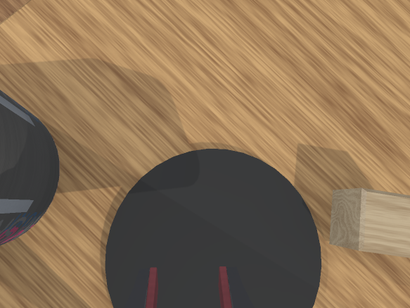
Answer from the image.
the camera and the point at <166, 202> less than 9 centimeters apart?
Nope.
What margin of depth does the coaster at <213, 230> have over the point at <14, 158>? No need to be exact.
Around 6 centimeters.
The point at <156, 54> vs the cube at <375, 221>: how much deeper into the scene is the first? No need to be exact.
Around 2 centimeters.
What's the as-the-crow-flies distance from the coaster at <213, 230> to the point at <174, 69>? No need to be exact.
Around 8 centimeters.
How far from the camera would you say the point at <194, 82> is? No need to be exact.
Around 17 centimeters.
If I'm looking through this camera, how far away is the point at <180, 215>? No need to be exact.
Around 15 centimeters.
